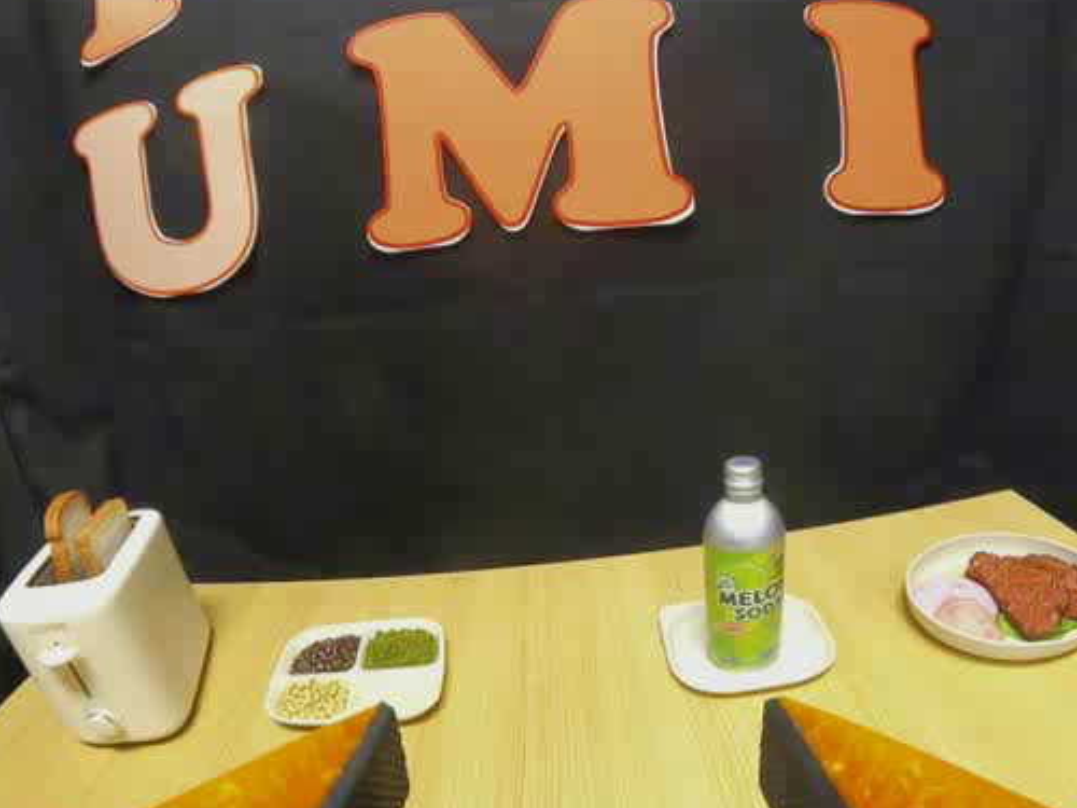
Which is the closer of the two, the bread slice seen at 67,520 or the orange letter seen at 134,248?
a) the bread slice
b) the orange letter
a) the bread slice
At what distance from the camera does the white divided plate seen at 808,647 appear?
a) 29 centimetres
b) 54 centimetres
b) 54 centimetres
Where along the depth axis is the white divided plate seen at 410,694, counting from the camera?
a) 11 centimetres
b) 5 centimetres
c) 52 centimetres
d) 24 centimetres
c) 52 centimetres
